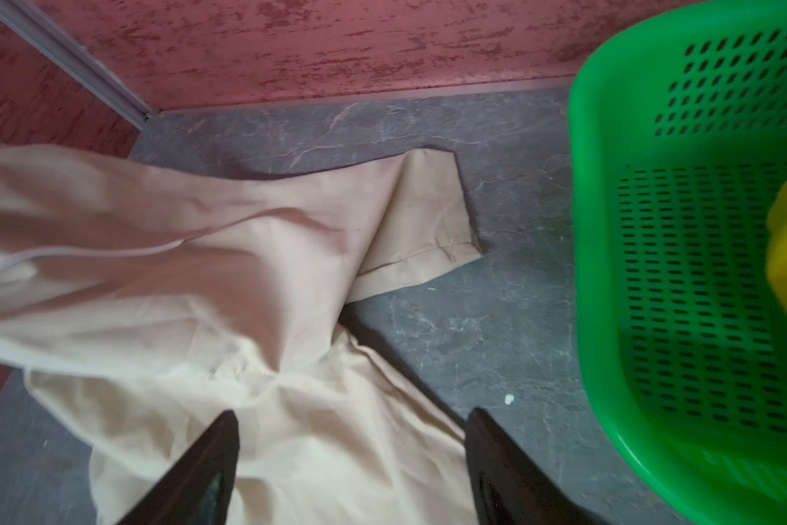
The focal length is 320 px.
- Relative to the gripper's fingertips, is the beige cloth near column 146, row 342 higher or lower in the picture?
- Higher.
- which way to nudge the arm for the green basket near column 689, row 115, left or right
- Right.
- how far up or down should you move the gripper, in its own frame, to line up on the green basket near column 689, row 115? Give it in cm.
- Up: 6.4 cm.
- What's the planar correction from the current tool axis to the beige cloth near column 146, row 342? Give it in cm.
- Left: 15.0 cm / down: 8.2 cm.
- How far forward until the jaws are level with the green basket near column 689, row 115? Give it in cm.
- Roughly 18.0 cm.
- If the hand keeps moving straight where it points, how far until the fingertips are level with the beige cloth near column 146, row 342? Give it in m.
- Roughly 0.126 m.
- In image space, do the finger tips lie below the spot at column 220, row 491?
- No.
